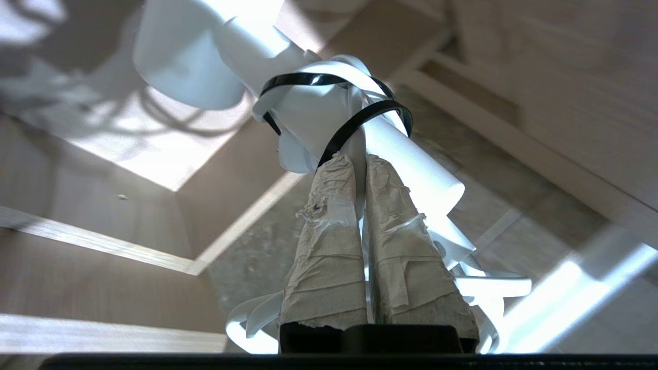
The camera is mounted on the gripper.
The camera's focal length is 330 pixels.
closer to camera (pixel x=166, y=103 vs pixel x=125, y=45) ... Pixel x=125, y=45
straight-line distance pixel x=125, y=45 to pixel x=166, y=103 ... 7 cm
